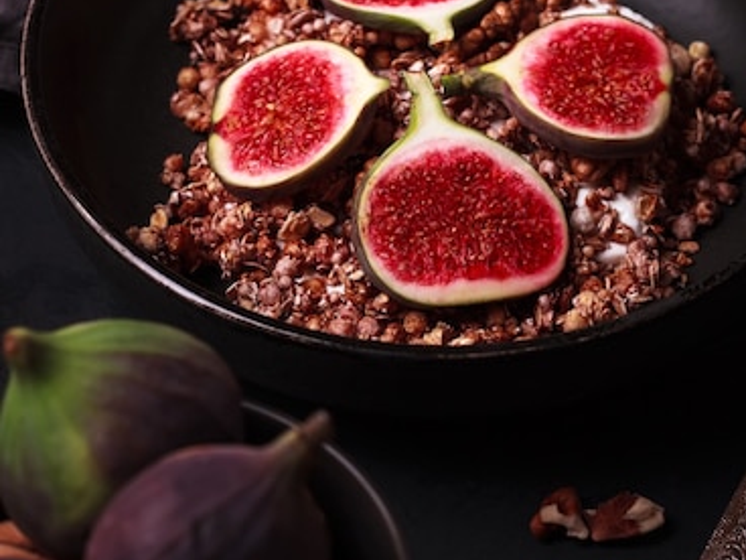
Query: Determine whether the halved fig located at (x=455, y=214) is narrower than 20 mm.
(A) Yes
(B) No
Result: B
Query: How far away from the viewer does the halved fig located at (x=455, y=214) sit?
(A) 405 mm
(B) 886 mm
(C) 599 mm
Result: C
